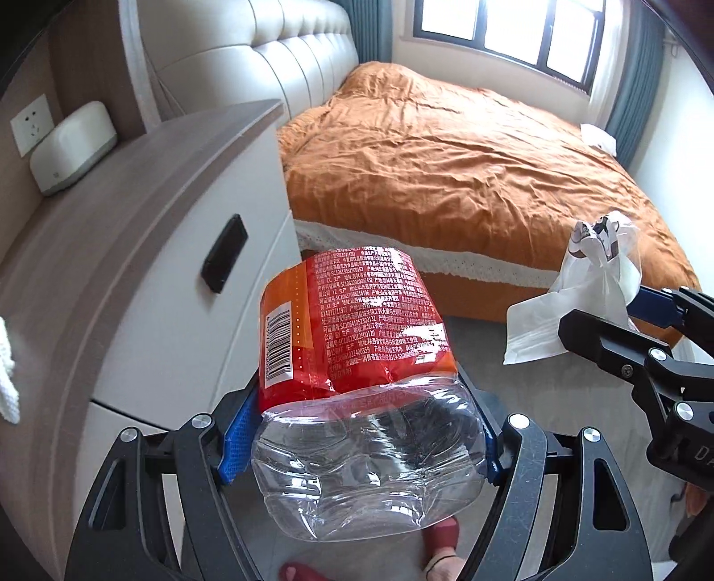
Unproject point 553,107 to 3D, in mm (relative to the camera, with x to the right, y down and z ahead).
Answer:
(1613, -1573, 1398)

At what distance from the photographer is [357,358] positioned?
0.271ft

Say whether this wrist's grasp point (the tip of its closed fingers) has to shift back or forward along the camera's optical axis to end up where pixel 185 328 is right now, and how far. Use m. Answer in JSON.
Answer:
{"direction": "forward", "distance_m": 0.053}

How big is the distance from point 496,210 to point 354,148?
413 mm

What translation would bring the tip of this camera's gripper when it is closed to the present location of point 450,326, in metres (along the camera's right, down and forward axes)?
(0.342, 0.066, 0.833)

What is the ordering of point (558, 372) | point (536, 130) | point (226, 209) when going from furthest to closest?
point (536, 130)
point (558, 372)
point (226, 209)

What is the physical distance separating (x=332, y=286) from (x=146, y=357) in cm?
14.4

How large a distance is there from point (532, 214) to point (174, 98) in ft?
2.799

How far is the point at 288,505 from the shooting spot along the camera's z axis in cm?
6.8

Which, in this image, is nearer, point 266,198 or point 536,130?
point 266,198

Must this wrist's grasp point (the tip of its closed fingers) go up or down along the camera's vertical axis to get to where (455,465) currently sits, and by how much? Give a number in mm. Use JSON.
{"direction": "down", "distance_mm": 18}

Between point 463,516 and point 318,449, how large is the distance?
86.8 centimetres

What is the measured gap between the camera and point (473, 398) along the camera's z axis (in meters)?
0.085

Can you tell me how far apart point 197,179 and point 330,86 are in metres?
1.148

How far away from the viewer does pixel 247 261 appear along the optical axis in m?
0.279

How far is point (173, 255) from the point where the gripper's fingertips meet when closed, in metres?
0.146

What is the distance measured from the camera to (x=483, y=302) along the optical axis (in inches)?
29.67

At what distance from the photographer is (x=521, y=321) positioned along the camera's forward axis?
0.097 metres

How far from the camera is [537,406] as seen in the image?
772mm

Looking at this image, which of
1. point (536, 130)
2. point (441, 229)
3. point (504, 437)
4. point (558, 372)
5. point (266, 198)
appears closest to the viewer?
point (504, 437)

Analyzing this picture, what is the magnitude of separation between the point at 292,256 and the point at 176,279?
10.32 inches

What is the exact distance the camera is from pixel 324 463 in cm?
7.3

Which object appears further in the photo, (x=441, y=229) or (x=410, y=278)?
(x=441, y=229)

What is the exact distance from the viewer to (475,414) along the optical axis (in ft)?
0.253

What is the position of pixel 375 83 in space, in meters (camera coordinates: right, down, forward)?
(0.093, -1.072, 1.059)

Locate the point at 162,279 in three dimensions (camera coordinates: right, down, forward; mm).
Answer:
(-131, -13, 151)
